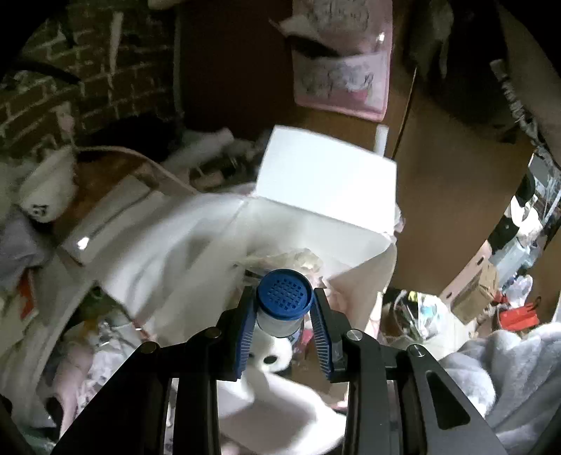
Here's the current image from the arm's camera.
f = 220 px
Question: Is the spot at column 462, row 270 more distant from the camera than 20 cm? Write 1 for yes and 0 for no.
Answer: 1

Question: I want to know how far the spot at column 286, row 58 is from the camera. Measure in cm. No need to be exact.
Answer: That's 33 cm.

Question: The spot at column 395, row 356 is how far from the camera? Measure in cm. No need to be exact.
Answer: It's roughly 7 cm from the lens.

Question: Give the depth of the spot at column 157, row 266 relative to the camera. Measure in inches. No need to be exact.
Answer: That's 6 in.

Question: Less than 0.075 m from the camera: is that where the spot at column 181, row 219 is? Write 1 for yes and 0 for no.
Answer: 0

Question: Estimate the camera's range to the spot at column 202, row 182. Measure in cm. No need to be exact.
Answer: 33 cm.

